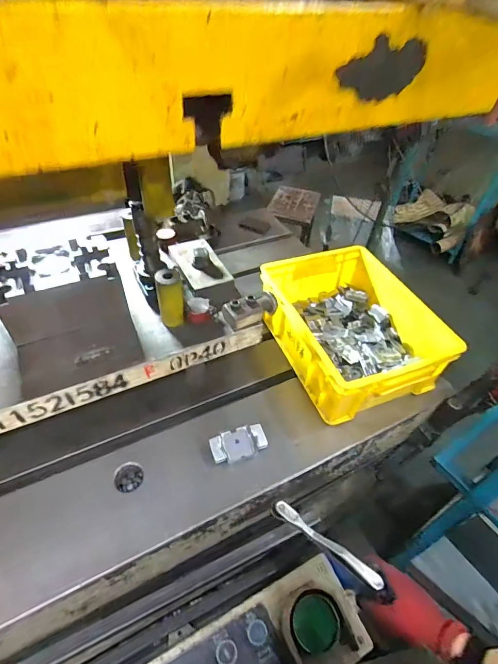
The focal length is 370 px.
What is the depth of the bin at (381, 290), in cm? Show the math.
Edges: (316, 252), (401, 397)
Real size parallel to the image plane ≈ 33.9 cm
Apparent size = √((401 − 316)² + (397 − 252)²) = 168 px
Depth = focal length × real size / apparent size = 370 × 33.9 / 168 = 74.7 cm
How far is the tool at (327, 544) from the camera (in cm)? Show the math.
Edges: (274, 503), (384, 589)
Real size parallel to the image plane ≈ 19.6 cm
Apparent size = √((384 − 274)² + (589 − 503)²) = 140 px
Depth = focal length × real size / apparent size = 370 × 19.6 / 140 = 51.8 cm
